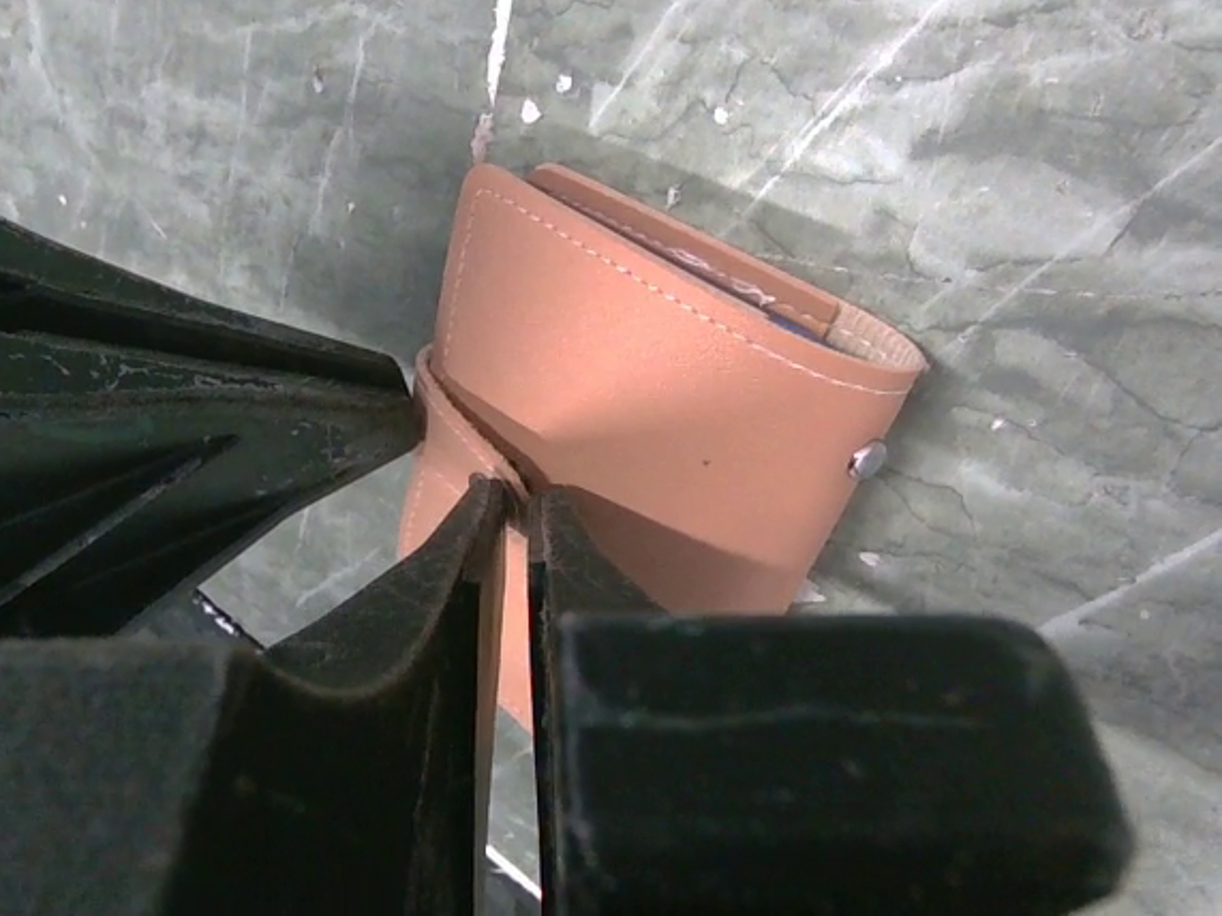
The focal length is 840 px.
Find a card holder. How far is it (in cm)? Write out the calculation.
Location: (619, 358)
Endpoints: (431, 346), (877, 460)
Size in the image = sqrt((877 - 431)^2 + (460 - 346)^2) = 460 px
Physical size: about 7.9 cm
Distance = focal length * physical size / size in the image = 840 * 7.9 / 460 = 14.4 cm
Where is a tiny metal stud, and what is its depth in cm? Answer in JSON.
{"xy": [867, 456], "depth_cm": 12.0}
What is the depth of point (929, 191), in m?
0.115
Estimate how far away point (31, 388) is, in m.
0.113
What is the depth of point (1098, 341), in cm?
11.0
